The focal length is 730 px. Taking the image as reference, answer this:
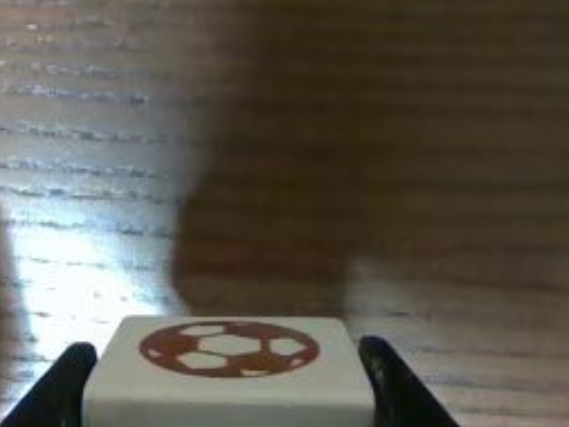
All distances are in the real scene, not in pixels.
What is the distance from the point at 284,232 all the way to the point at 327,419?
1.80 inches

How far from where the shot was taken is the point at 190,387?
0.259 ft

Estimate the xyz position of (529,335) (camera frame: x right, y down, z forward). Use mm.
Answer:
(39, 19, 124)

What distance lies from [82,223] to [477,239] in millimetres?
64

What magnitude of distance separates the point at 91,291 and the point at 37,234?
1.3 centimetres

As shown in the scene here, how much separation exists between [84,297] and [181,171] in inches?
1.07

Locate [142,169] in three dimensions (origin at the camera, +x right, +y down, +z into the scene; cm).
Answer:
(-2.3, -0.7, 11.7)

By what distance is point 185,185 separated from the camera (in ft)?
0.387

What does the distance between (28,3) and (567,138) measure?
0.288 ft

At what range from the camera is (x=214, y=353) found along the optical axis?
8.9 centimetres

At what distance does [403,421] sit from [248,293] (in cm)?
5.0

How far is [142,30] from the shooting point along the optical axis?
0.112 meters

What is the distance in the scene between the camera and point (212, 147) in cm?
11.7

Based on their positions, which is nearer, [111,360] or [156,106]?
[111,360]

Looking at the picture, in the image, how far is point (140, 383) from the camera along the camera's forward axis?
7.9 centimetres

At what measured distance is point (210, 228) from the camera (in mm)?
120

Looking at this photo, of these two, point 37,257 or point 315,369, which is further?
point 37,257

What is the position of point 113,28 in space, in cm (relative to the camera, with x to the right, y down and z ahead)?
(-2.7, -2.9, 11.2)

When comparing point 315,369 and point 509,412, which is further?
point 509,412

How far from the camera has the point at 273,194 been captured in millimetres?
118

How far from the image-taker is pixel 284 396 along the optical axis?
0.078m
